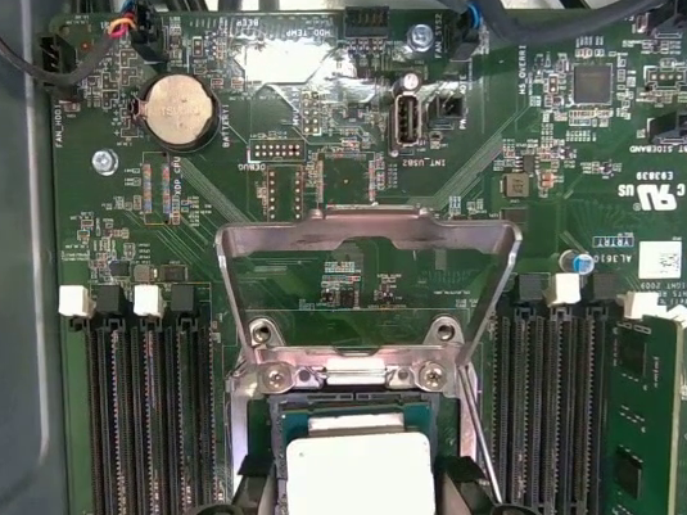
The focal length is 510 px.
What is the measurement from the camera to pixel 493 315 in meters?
0.158

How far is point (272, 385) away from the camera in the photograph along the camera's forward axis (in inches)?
5.96

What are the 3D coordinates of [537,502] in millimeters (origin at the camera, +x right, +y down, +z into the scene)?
(61, 78, 159)

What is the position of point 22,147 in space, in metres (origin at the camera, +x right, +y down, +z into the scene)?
(-0.092, -0.032, 0.142)

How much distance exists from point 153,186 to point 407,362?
0.094m

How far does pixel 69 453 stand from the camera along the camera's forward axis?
154 mm

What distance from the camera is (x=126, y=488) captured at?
6.08 inches

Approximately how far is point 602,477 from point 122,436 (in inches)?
5.92

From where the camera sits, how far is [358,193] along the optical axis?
6.15 inches

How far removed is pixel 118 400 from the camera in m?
0.153

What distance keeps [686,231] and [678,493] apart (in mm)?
84

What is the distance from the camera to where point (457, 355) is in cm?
15.7

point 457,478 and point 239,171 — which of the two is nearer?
point 457,478

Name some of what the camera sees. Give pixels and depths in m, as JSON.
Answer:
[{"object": "open socket", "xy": [353, 376], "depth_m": 0.152}, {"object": "green motherboard", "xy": [303, 131], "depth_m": 0.155}, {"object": "cpu", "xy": [360, 504], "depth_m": 0.142}]

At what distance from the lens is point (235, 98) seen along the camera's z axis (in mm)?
154

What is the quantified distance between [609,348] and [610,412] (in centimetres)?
2.0
